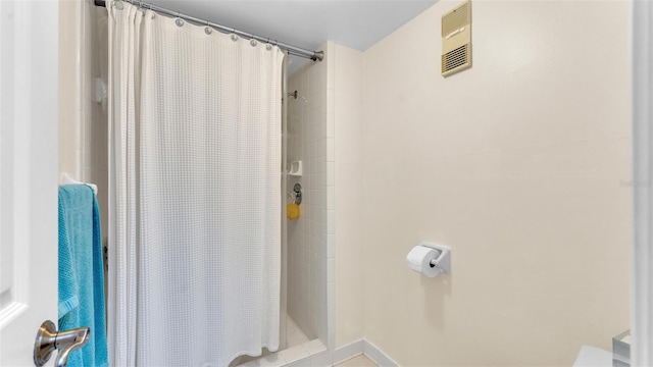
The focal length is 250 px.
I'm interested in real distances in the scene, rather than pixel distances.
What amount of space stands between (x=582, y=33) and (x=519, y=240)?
74cm

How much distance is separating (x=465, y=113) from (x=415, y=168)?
1.19 feet

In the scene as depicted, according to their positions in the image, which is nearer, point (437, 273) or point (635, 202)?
point (635, 202)

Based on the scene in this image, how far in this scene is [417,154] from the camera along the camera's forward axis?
138cm

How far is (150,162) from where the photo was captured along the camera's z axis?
1210mm

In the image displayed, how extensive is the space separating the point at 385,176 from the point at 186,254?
3.91 feet

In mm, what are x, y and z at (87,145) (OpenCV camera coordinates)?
(-1053, -168, 1122)

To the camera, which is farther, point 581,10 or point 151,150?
point 151,150

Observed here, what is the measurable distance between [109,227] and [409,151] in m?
1.51

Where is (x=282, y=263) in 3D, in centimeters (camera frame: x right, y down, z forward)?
(-28, 51, 163)

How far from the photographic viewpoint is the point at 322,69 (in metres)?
1.69

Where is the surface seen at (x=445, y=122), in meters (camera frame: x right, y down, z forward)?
(0.58, -0.30, 1.25)

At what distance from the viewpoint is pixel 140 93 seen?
122 centimetres

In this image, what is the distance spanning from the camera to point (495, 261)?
42.1 inches

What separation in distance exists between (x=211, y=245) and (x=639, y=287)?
1.48 meters

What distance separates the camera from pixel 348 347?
1694mm

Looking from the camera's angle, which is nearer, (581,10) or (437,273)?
(581,10)

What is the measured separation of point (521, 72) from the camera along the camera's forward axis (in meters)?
0.99

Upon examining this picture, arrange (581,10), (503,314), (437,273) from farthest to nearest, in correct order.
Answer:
(437,273) > (503,314) > (581,10)

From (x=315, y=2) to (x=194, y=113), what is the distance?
2.78ft

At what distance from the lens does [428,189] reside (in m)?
1.33

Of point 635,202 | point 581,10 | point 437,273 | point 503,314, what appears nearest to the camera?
point 635,202

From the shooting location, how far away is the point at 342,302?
5.57 feet
